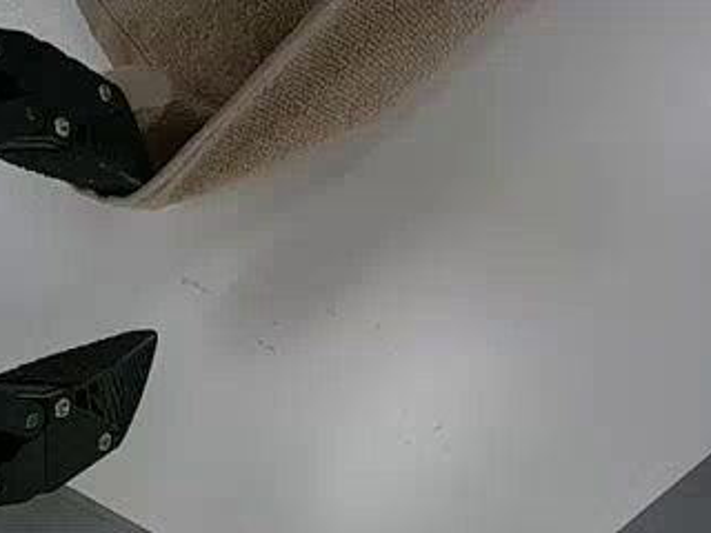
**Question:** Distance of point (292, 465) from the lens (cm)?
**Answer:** 27.5 cm

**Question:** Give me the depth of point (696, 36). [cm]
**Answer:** 23.7 cm

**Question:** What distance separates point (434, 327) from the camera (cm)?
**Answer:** 26.3 cm

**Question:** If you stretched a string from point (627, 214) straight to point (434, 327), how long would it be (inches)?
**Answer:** 4.6 in

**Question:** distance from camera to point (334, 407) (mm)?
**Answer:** 268 mm

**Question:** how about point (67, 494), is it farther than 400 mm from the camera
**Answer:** No

